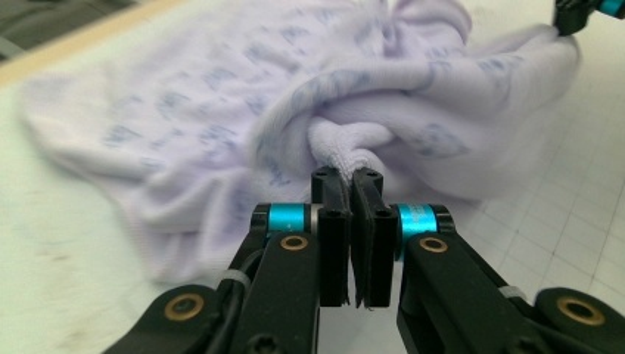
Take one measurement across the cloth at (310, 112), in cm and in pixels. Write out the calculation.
Physical size ~ 35.0 cm
Edges: (81, 175), (573, 41)
Size in the image = sqrt((573 - 81)**2 + (175 - 41)**2) = 510 px
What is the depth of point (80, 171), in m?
0.243
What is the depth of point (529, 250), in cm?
20.8
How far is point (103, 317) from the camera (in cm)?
18.3
